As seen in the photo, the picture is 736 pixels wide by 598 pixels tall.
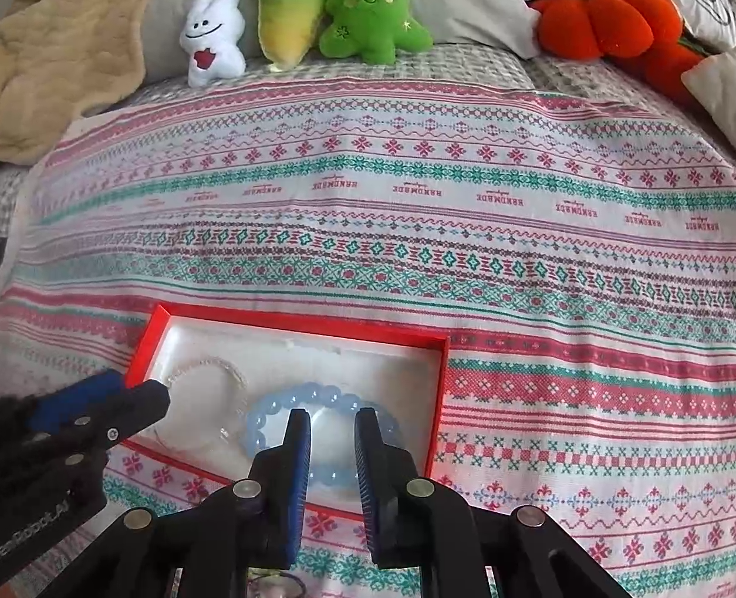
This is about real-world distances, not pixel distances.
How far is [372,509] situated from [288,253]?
0.702ft

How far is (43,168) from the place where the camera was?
436 millimetres

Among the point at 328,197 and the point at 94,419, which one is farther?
the point at 328,197

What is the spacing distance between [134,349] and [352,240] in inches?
7.72

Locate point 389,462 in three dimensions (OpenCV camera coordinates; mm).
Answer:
(6, 43, 89)

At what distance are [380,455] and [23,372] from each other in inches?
13.83

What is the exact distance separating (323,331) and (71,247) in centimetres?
33.8

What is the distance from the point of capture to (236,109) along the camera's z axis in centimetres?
36.4

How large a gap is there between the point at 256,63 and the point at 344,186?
0.396 metres

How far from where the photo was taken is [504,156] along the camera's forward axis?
11.70 inches

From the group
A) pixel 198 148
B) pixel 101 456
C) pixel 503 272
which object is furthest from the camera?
pixel 198 148

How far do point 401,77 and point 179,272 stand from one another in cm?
35.6

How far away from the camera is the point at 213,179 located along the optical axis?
13.46 inches

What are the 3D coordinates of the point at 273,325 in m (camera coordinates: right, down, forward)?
(-0.053, 0.015, 0.198)

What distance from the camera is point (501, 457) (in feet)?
0.605

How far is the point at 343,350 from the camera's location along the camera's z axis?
19.1cm

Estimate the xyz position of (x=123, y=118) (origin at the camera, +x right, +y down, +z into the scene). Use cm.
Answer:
(-35.0, -27.9, 39.7)

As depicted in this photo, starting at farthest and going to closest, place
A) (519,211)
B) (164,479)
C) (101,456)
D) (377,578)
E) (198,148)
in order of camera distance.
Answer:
1. (198,148)
2. (519,211)
3. (164,479)
4. (377,578)
5. (101,456)

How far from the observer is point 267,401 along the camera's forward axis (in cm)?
18.0

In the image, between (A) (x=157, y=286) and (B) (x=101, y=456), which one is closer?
(B) (x=101, y=456)

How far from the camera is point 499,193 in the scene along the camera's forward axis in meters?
0.290

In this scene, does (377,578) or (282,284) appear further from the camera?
(282,284)

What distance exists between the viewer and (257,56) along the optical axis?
0.494m
